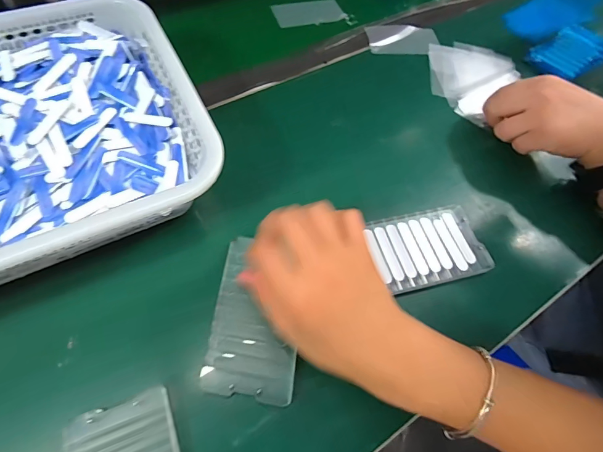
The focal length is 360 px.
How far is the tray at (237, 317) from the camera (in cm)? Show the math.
Opposite edges: (252, 238), (221, 396)
True span ≈ 13.0 cm
Span in the image = √((252 − 221)² + (396 − 238)²) = 161 px
Distance from the camera = focal length × true span ÷ span in the image = 360 × 13.0 ÷ 161 = 29.1 cm
